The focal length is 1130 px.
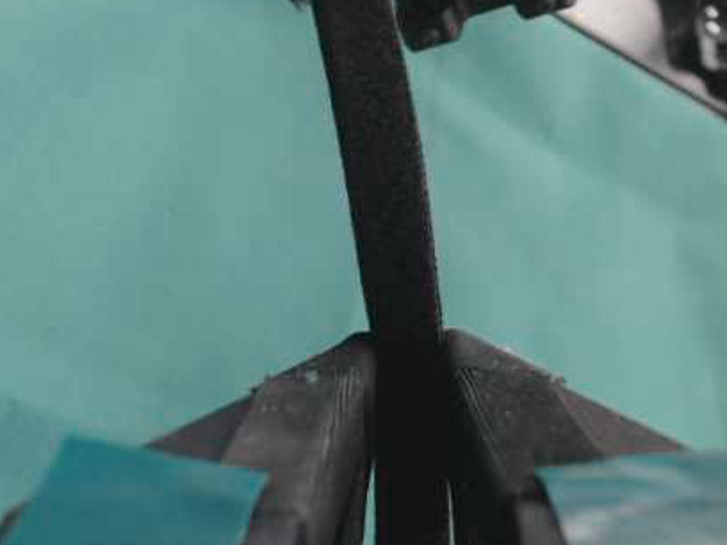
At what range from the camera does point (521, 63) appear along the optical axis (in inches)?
26.21

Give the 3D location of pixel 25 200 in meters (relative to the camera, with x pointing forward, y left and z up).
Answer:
(0.434, 0.128, 0.027)

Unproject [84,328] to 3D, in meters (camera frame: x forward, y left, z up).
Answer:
(0.411, 0.101, -0.020)

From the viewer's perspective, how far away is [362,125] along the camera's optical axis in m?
0.15

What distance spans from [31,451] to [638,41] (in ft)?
1.85

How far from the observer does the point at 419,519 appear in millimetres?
151

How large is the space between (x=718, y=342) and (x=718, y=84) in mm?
274

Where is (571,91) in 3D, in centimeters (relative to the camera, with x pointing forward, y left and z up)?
(68.0, -12.4, 10.8)

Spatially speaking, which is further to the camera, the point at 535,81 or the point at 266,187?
the point at 535,81

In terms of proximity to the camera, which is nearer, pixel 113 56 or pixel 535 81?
pixel 113 56

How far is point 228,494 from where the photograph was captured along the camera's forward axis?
79 millimetres

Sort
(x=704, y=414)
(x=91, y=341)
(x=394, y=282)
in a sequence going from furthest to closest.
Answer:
(x=704, y=414) → (x=91, y=341) → (x=394, y=282)

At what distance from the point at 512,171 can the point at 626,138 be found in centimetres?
11.3

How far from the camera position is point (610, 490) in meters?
0.08

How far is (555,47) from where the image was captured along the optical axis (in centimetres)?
69.3

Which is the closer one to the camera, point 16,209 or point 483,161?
point 16,209

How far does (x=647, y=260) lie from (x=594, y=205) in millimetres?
42

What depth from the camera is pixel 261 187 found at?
0.50 m

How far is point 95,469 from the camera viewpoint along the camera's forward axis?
82 mm

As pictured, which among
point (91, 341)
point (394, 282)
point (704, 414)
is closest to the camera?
point (394, 282)

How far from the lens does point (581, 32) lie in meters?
0.73

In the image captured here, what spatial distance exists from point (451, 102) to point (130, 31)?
7.19 inches

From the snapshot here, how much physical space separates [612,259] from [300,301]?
211mm
